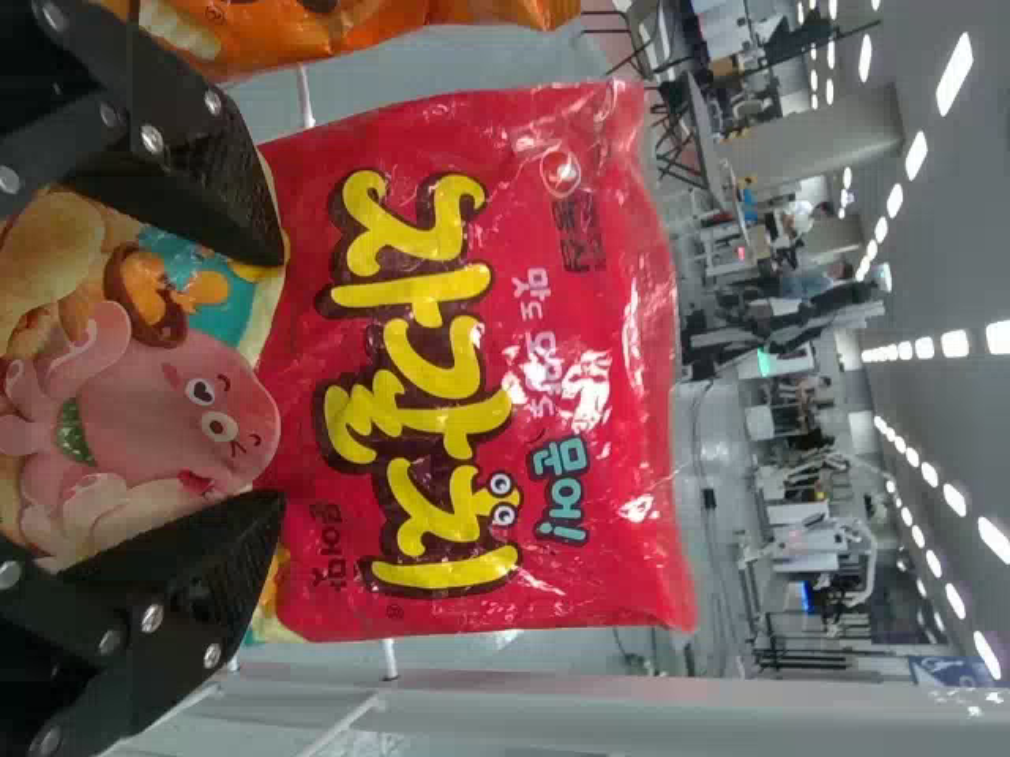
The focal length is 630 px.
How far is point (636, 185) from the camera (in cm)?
16.4
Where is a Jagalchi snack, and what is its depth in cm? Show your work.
Location: (467, 358)
Opposite edges: (456, 94), (474, 630)
Size in pixels = √((474 − 456)² + (630 − 94)²) = 536 px
Physical size ≈ 14.8 cm
Distance = focal length × physical size / size in pixels = 630 × 14.8 / 536 = 17.4 cm
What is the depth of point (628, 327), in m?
0.163
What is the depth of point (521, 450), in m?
0.164
